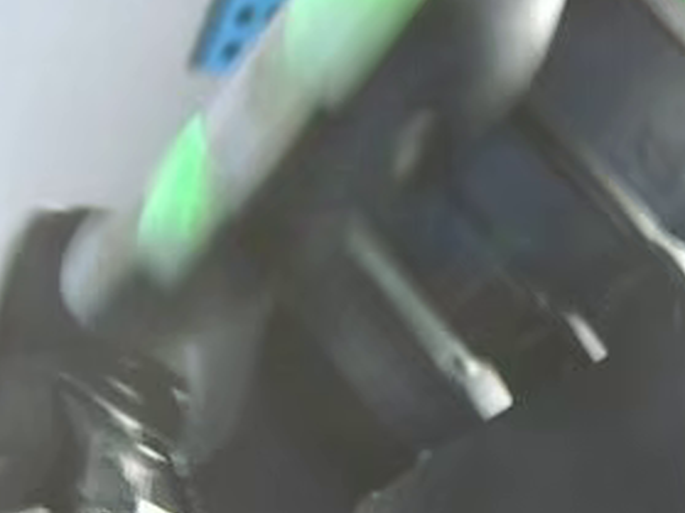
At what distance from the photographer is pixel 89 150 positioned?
389 mm

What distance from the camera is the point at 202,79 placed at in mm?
407

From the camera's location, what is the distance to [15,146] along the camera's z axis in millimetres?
357

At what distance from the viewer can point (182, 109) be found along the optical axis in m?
0.414

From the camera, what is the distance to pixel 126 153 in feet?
1.332

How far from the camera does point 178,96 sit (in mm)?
404

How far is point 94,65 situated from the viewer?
356 millimetres
